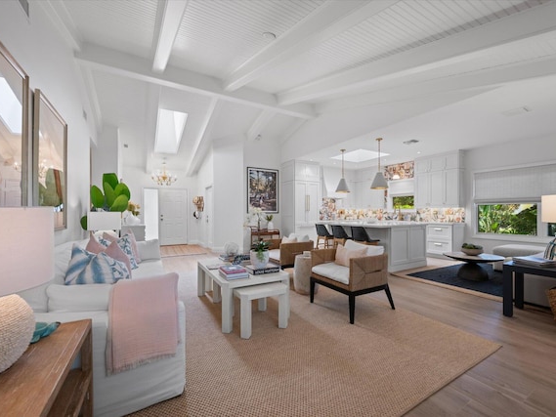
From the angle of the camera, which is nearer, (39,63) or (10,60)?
(10,60)

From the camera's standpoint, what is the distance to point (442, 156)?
654 centimetres

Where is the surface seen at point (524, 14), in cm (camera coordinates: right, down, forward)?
(233, -184, 254)

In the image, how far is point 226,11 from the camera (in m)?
2.97

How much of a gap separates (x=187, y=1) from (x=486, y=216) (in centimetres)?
699

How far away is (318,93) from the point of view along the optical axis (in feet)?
15.2

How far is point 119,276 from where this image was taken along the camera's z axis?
6.72 feet

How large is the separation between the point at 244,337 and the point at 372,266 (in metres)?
1.50

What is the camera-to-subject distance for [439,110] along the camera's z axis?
417 cm

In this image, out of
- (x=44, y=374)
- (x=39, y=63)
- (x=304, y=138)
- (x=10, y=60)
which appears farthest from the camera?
(x=304, y=138)

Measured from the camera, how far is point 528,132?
4.98 metres

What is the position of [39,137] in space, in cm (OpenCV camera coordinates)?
(-185, -56, 218)

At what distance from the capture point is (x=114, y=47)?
153 inches

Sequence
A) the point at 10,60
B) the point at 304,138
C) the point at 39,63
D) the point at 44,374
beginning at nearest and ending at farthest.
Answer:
the point at 44,374
the point at 10,60
the point at 39,63
the point at 304,138

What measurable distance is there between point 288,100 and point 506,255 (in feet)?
15.6

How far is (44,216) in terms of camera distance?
3.10 feet

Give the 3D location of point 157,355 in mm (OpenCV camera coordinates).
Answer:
(-691, 852, 1601)

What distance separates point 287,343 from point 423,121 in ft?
13.8

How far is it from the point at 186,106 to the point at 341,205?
18.2ft

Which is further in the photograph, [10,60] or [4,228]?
[10,60]

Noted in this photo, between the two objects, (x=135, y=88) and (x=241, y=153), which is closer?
(x=135, y=88)

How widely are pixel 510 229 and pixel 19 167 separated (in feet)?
25.6

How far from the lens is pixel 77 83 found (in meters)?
3.87
